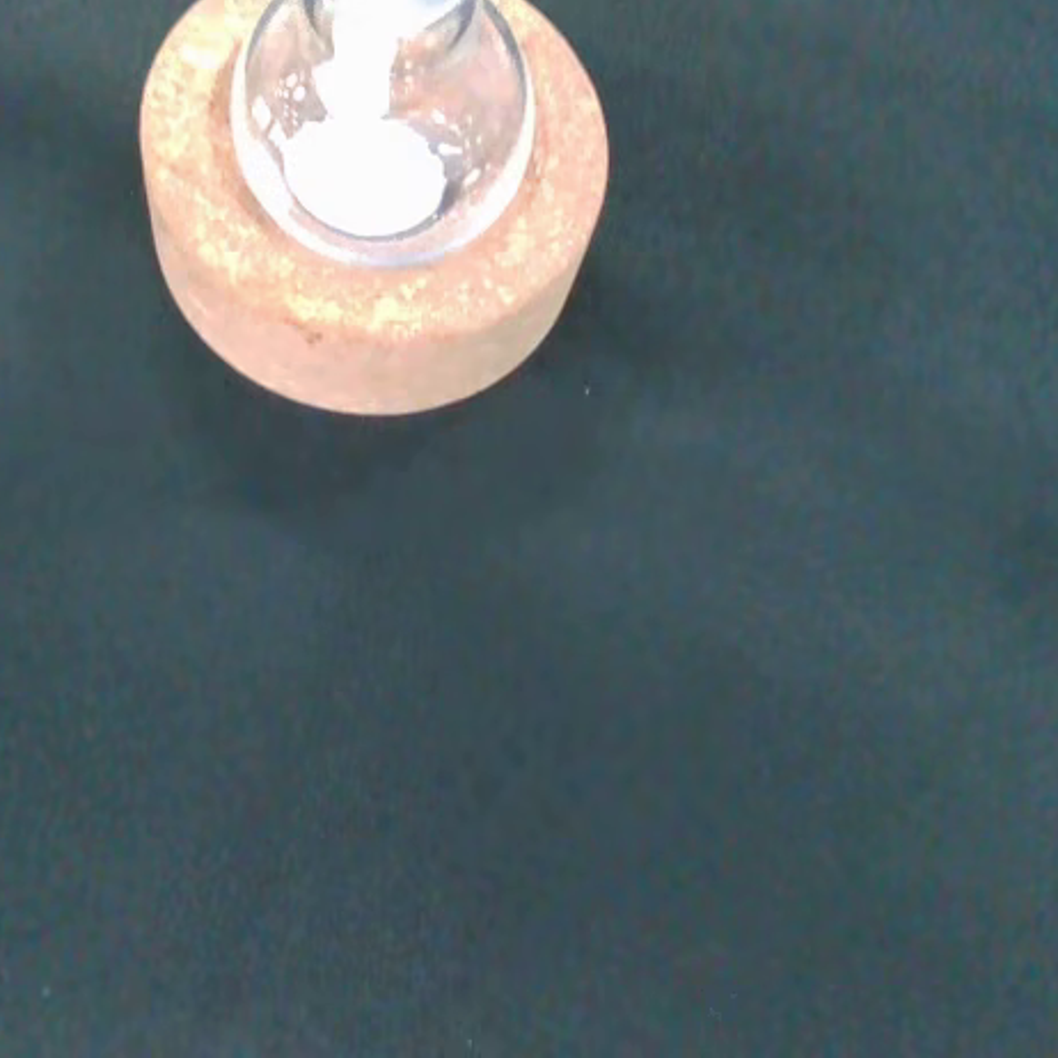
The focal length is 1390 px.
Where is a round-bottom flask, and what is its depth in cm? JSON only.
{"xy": [381, 85], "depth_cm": 21.5}
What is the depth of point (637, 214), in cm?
27.2
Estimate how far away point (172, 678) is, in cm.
22.8
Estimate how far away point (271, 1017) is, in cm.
21.3
